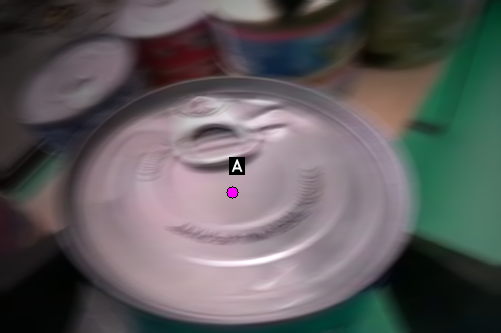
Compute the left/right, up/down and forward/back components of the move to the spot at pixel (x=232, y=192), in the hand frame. Left: 2 millimeters; up: 21 millimeters; back: 16 millimeters
